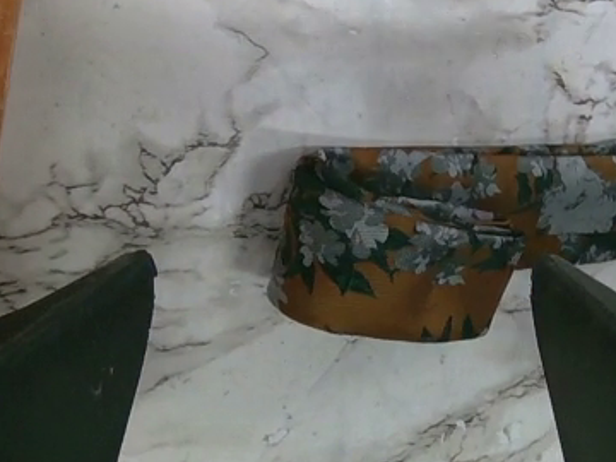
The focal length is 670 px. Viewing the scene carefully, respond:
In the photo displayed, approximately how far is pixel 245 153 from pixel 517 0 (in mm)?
116

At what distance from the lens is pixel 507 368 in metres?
0.284

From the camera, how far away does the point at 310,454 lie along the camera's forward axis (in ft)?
0.843

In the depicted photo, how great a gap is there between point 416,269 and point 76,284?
104mm

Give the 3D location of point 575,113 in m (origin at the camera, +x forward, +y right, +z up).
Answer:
(0.261, 0.108, 0.047)

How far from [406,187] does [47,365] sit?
14.6cm

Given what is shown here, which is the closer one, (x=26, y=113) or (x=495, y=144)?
(x=26, y=113)

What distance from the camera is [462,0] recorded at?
227 millimetres

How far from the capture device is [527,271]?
27.3cm

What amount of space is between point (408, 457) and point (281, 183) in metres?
0.131

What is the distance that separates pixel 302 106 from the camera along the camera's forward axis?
21.7 cm

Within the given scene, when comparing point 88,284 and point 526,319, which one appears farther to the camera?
point 526,319

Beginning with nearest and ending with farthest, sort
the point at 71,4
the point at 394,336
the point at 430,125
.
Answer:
the point at 71,4 → the point at 394,336 → the point at 430,125

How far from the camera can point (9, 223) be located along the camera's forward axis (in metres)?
0.194

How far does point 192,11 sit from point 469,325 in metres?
0.132

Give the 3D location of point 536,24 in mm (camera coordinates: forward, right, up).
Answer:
(241, 86, 78)

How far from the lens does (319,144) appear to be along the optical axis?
22.3cm

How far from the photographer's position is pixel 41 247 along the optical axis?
0.200m

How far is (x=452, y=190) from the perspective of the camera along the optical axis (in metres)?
0.234

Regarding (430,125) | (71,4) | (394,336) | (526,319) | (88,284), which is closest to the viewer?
(88,284)

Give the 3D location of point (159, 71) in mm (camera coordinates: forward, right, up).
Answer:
(197, -43, 47)

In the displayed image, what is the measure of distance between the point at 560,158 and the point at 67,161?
175 millimetres

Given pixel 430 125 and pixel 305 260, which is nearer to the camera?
pixel 305 260
